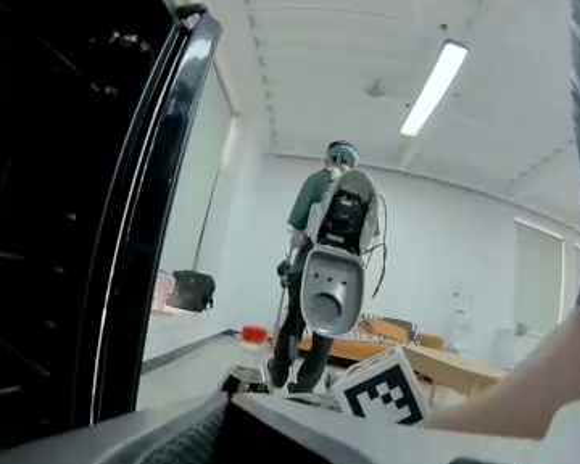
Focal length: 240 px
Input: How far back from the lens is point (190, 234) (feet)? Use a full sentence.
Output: The estimated depth of point (190, 234) from the camera is 6.9 feet.
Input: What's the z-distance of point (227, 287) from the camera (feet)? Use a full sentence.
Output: The photo places point (227, 287) at a depth of 8.7 feet.
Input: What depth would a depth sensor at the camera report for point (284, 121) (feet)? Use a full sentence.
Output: From the lens, point (284, 121) is about 10.9 feet away.
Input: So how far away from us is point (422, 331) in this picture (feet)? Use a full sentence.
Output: As far as I can tell, point (422, 331) is 10.3 feet from the camera.
